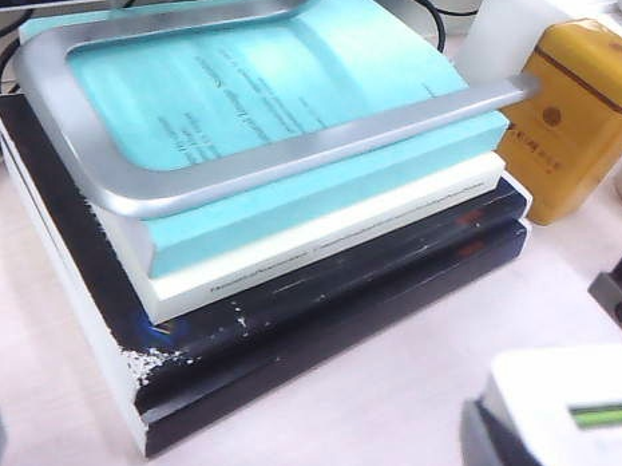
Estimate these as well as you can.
Input: The charger at pixel (585, 414) is the goal; which way does the silver monitor stand at pixel (250, 178) move relative to the camera: farther or closer?
Output: closer
Input: Across the image, toward the silver monitor stand at pixel (250, 178), which way does the charger at pixel (585, 414) need to go? Left or right?
Output: left
Input: Which way, up or down in the image, would the charger at pixel (585, 414) have to slide to end up at the silver monitor stand at pixel (250, 178)?
Output: up
